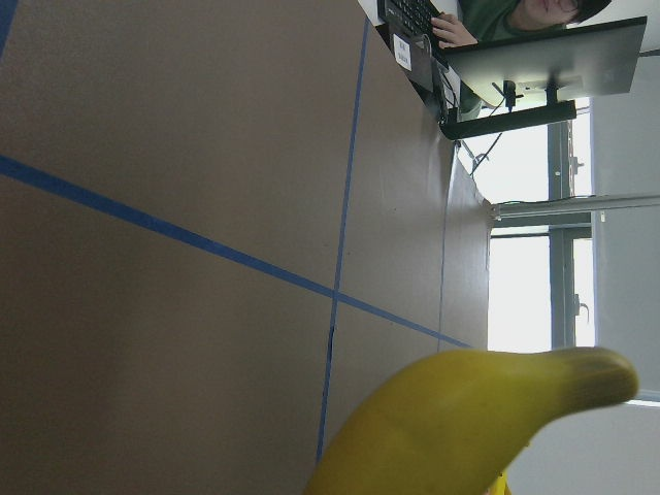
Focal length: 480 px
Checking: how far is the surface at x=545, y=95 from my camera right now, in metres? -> Roughly 1.082 m from the viewpoint.
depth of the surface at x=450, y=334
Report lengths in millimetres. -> It's about 950 mm away.
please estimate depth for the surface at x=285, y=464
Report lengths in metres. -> Its depth is about 0.471 m.
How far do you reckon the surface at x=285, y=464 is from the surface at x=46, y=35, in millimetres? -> ~407 mm
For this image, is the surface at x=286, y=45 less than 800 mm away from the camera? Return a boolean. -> true
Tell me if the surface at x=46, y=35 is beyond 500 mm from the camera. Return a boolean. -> false
